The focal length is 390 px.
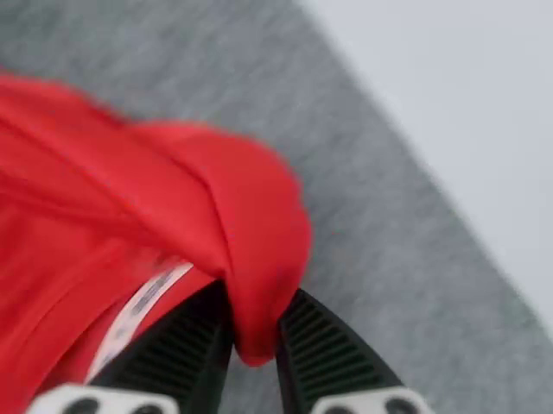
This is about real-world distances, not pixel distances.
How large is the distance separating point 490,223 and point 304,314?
0.856ft

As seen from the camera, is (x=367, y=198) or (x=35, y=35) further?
(x=367, y=198)

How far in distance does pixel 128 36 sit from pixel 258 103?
0.07 metres

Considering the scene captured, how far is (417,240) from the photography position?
10.77 inches

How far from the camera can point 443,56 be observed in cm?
25.1

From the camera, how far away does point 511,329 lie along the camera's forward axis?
1.056ft

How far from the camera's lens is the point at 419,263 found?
0.27 m

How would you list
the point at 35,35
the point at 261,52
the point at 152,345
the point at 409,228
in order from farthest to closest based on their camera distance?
the point at 409,228
the point at 261,52
the point at 35,35
the point at 152,345

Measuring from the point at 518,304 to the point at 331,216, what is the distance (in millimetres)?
208

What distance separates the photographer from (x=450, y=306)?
28.6 cm

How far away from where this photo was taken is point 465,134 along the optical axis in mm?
275

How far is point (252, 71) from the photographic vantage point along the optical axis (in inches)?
8.51

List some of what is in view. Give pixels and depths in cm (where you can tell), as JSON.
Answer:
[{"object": "white sewn-in label", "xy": [143, 302]}, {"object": "grey desk", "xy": [389, 216], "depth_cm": 26.1}]

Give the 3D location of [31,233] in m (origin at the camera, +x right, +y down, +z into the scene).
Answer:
(-0.094, 0.010, 0.144)

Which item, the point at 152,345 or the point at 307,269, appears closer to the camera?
the point at 152,345

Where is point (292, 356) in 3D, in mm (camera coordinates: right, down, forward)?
(2, 35, 92)

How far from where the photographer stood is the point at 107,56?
0.18 meters

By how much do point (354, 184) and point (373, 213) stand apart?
0.02m
